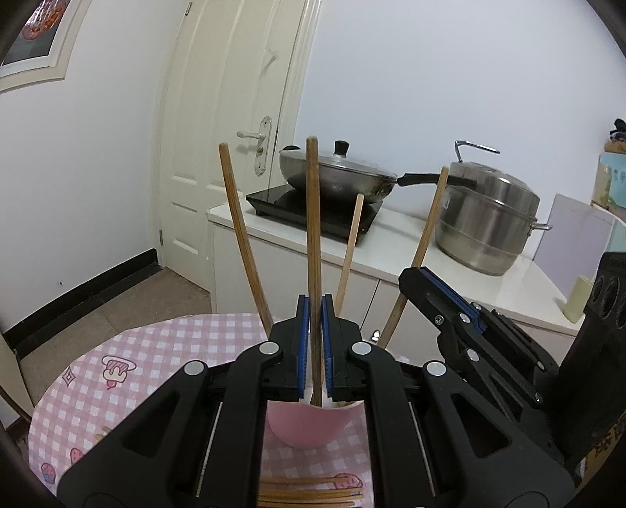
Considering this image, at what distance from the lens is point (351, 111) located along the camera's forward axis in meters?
0.771

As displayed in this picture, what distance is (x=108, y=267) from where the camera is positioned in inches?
43.14

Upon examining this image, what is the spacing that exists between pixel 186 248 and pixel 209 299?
33.7 cm

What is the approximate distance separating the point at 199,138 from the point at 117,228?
760 mm

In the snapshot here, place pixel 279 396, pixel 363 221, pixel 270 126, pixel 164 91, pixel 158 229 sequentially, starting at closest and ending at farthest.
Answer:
pixel 279 396 → pixel 363 221 → pixel 270 126 → pixel 164 91 → pixel 158 229

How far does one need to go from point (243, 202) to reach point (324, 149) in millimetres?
410

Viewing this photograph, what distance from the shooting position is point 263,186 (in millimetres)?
994

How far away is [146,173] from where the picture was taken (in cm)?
119.6

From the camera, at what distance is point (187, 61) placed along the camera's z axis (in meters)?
0.903

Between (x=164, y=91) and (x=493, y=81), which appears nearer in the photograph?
(x=493, y=81)

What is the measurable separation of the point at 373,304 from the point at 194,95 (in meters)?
1.243

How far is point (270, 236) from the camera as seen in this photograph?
1.531 feet

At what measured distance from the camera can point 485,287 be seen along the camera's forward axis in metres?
0.411

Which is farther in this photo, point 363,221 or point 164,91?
point 164,91

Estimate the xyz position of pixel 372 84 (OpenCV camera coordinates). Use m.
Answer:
(0.202, -0.557, 0.709)

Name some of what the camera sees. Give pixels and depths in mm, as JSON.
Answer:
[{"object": "tabletop", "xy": [156, 351], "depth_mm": 234}, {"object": "pink cup", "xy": [308, 428], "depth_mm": 144}]

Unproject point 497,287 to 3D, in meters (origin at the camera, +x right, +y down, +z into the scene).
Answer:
(0.403, 0.100, 0.419)

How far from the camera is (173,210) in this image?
49.72 inches
